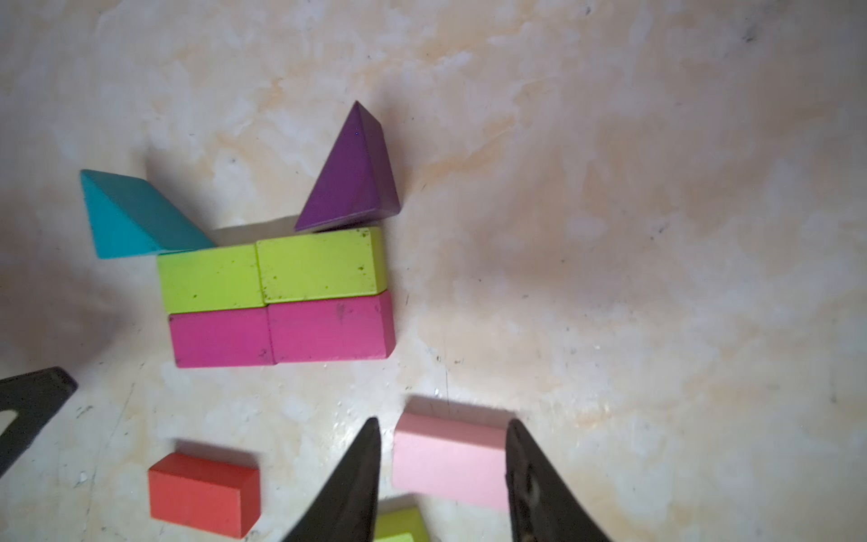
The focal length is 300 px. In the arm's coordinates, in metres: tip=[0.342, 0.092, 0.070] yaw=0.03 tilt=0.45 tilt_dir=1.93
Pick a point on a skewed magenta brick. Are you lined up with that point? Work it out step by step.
Skewed magenta brick: pixel (326, 330)
Where the gripper would land: (455, 369)
Error right in the image ~ -0.061 m
Error up in the image ~ 0.019 m
Image right, in the arm's axes = (cos(yaw), sin(yaw)) = (cos(0.03), sin(0.03)) = (1.000, 0.030)
Image up, in the arm's axes = (-sin(yaw), cos(yaw)) = (-0.030, 1.000)
Move = error right * image right + error up * image up = -0.061 * (1.000, 0.030) + 0.019 * (-0.030, 1.000) = (-0.062, 0.017) m
Target = tip + move = (0.342, 0.092) + (-0.062, 0.017) = (0.280, 0.109) m
Length of the move = sqrt((-0.062)**2 + 0.017**2) = 0.064 m
Lined up (within 0.02 m)? 0.064 >= 0.02, so no
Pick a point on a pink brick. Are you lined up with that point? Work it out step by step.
Pink brick: pixel (449, 456)
Where the gripper would land: (455, 369)
Error right in the image ~ -0.001 m
Error up in the image ~ -0.035 m
Image right, in the arm's axes = (cos(yaw), sin(yaw)) = (cos(0.03), sin(0.03)) = (1.000, 0.030)
Image up, in the arm's axes = (-sin(yaw), cos(yaw)) = (-0.030, 1.000)
Move = error right * image right + error up * image up = -0.001 * (1.000, 0.030) + (-0.035) * (-0.030, 1.000) = (0.000, -0.035) m
Target = tip + move = (0.342, 0.092) + (0.000, -0.035) = (0.342, 0.057) m
Length of the move = sqrt(0.000**2 + (-0.035)**2) = 0.035 m
Lined up (within 0.02 m)? 0.035 >= 0.02, so no
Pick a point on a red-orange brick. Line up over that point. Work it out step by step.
Red-orange brick: pixel (206, 495)
Where the gripper would land: (455, 369)
Error right in the image ~ -0.137 m
Error up in the image ~ -0.072 m
Image right, in the arm's axes = (cos(yaw), sin(yaw)) = (cos(0.03), sin(0.03)) = (1.000, 0.030)
Image up, in the arm's axes = (-sin(yaw), cos(yaw)) = (-0.030, 1.000)
Move = error right * image right + error up * image up = -0.137 * (1.000, 0.030) + (-0.072) * (-0.030, 1.000) = (-0.135, -0.076) m
Target = tip + move = (0.342, 0.092) + (-0.135, -0.076) = (0.207, 0.016) m
Length of the move = sqrt((-0.135)**2 + (-0.076)**2) = 0.155 m
Lined up already (within 0.02 m)? 0.155 >= 0.02, so no
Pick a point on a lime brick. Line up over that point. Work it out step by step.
Lime brick: pixel (209, 279)
Where the gripper would land: (455, 369)
Error right in the image ~ -0.126 m
Error up in the image ~ 0.041 m
Image right, in the arm's axes = (cos(yaw), sin(yaw)) = (cos(0.03), sin(0.03)) = (1.000, 0.030)
Image up, in the arm's axes = (-sin(yaw), cos(yaw)) = (-0.030, 1.000)
Move = error right * image right + error up * image up = -0.126 * (1.000, 0.030) + 0.041 * (-0.030, 1.000) = (-0.127, 0.037) m
Target = tip + move = (0.342, 0.092) + (-0.127, 0.037) = (0.215, 0.129) m
Length of the move = sqrt((-0.127)**2 + 0.037**2) = 0.132 m
Lined up already (within 0.02 m)? 0.132 >= 0.02, so no
